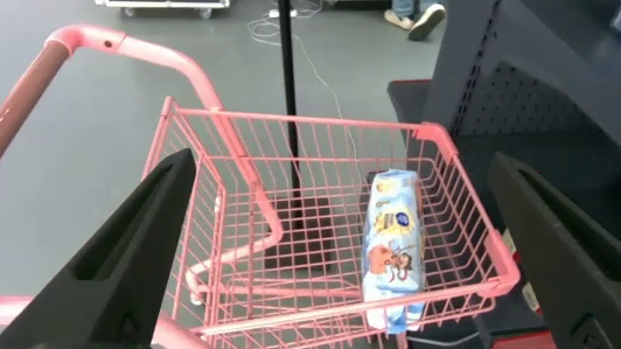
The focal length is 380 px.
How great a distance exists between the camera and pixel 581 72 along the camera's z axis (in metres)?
0.40

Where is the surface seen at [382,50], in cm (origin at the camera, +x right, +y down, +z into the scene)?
(38.4, -67.3, 211.7)

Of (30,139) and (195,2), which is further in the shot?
(195,2)

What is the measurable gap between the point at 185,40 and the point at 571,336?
2.44 m

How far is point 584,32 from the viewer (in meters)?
0.45

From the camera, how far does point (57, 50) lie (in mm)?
527

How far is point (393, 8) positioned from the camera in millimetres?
2220

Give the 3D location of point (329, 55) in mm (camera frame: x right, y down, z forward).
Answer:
(95, -631, 2065)

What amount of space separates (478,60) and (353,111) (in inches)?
47.25

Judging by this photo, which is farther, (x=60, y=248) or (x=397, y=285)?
(x=60, y=248)

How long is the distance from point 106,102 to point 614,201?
6.425ft

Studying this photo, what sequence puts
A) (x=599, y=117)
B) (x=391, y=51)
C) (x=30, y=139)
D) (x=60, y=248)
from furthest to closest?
(x=391, y=51) → (x=30, y=139) → (x=60, y=248) → (x=599, y=117)

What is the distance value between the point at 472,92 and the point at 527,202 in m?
0.59

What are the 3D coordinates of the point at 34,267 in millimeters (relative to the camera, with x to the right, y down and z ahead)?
(-925, 313, 1286)

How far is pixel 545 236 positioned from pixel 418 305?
1.326 ft

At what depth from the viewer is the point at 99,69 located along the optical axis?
200.5cm

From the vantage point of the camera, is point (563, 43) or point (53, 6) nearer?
point (563, 43)

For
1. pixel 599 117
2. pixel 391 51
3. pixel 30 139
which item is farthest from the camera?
pixel 391 51

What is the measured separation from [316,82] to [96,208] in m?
1.12

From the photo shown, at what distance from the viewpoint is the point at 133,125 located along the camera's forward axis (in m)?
1.75

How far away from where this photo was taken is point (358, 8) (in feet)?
7.84

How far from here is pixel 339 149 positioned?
1.62m

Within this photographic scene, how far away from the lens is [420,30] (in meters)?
2.14
